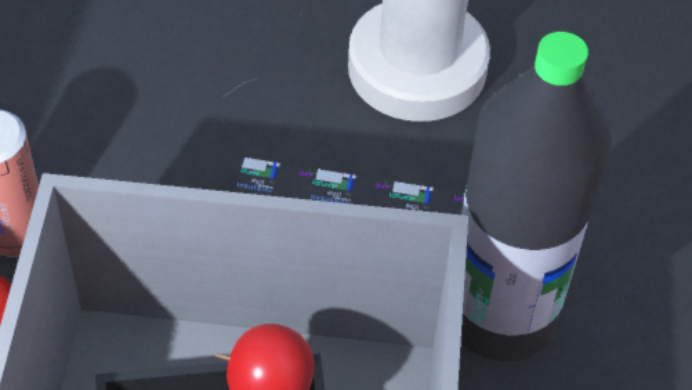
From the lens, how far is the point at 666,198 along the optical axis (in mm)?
1214

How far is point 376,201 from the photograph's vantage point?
114.9cm

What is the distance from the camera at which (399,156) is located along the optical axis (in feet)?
4.039

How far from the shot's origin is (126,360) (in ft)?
3.614

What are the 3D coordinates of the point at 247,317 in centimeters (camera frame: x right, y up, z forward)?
(-7.6, -9.5, 111.0)

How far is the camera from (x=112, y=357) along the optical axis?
1.102 m

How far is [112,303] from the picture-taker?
111.4cm

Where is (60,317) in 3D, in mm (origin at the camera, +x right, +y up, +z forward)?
(-214, -91, 1054)

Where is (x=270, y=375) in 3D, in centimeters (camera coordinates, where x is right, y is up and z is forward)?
(-5.2, -12.3, 97.4)

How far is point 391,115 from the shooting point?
125.1 centimetres

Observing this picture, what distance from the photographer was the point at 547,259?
3.293 ft

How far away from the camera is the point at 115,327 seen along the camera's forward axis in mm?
1119
